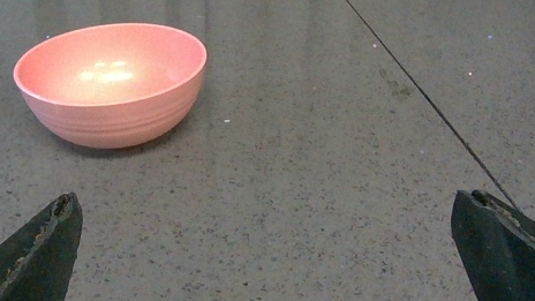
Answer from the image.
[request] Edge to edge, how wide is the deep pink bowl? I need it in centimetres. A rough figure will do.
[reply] 12 cm
